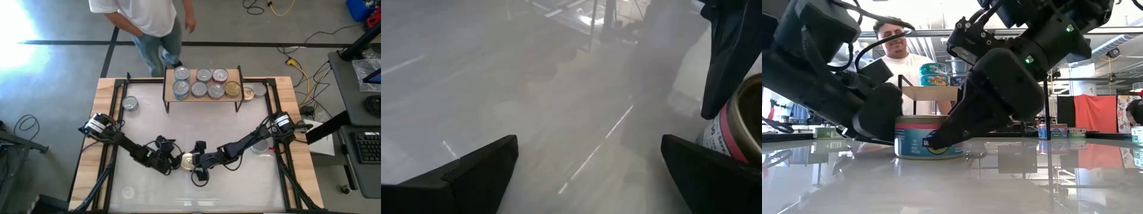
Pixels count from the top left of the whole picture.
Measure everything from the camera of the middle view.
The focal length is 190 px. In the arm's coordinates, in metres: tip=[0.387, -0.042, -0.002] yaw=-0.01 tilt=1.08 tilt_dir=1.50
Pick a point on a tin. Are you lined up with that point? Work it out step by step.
Tin: at (744, 124)
Spot straight below the gripper: (588, 149)
Error right in the image ≈ 0.053 m
Error up in the image ≈ -0.013 m, ignoring height (the point only appears above the landing spot because of the viewpoint)
Image right, in the arm's axes = (cos(yaw), sin(yaw)) = (cos(-0.01), sin(-0.01)) = (1.000, -0.010)
Image up, in the arm's axes = (-sin(yaw), cos(yaw)) = (0.010, 1.000)
Move = error right × image right + error up × image up = 0.053 × (1.000, -0.010) + (-0.013) × (0.010, 1.000) = (0.053, -0.014) m
New position = tip + move = (0.387, -0.042) + (0.053, -0.014) = (0.440, -0.056) m
Distance to move = √(0.053² + (-0.014)²) = 0.055 m
Lined up (within 0.02 m)? 0.055 ≥ 0.02, so no
